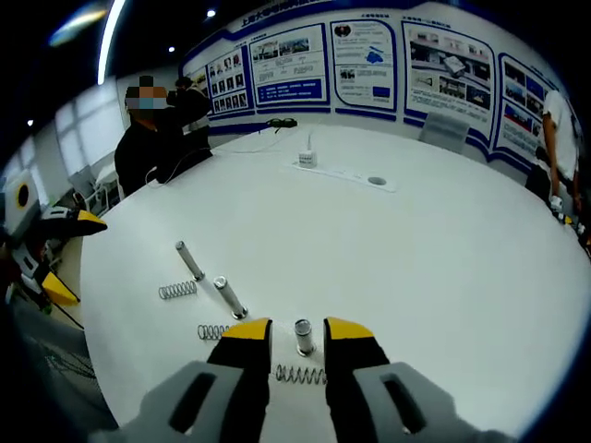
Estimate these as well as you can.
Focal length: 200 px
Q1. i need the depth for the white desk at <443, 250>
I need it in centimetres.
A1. approx. 22.2 cm

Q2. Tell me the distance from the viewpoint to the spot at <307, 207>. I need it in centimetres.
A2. approx. 32.5 cm

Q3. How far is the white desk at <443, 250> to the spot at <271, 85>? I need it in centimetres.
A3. approx. 276.5 cm

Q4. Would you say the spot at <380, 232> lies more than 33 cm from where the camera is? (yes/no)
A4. no

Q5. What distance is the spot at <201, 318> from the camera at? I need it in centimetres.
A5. approx. 17.7 cm

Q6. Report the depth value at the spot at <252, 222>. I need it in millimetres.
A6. approx. 302 mm

